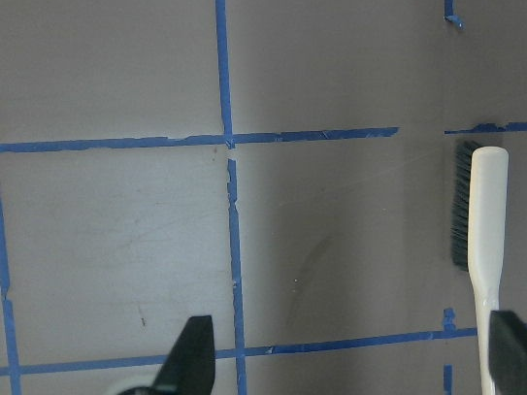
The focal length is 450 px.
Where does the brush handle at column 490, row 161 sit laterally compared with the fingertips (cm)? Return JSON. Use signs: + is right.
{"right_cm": 16.6}
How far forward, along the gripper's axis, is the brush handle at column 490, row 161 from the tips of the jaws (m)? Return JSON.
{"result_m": 0.305}
